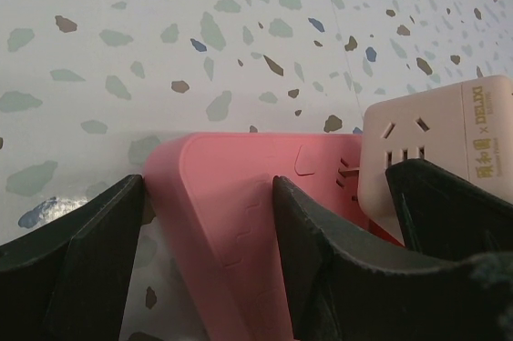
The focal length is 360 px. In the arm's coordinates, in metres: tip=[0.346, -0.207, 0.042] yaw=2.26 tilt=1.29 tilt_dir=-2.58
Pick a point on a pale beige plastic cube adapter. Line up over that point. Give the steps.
Pale beige plastic cube adapter: at (456, 126)
Spot straight below the gripper: (207, 184)
Offset right in the image ≈ 0.072 m
Offset up in the image ≈ 0.016 m
Image right, in the arm's axes = (cos(yaw), sin(yaw)) = (cos(2.26), sin(2.26)) = (-0.636, 0.772)
Image up, in the arm's axes = (-sin(yaw), cos(yaw)) = (-0.772, -0.636)
Move = offset right × image right + offset up × image up = 0.072 × (-0.636, 0.772) + 0.016 × (-0.772, -0.636) = (-0.058, 0.045) m
Target = tip + move = (0.346, -0.207) + (-0.058, 0.045) = (0.288, -0.162) m
Distance to move = √((-0.058)² + 0.045²) = 0.073 m
Lined up to begin with (within 0.02 m)? 0.073 ≥ 0.02, so no
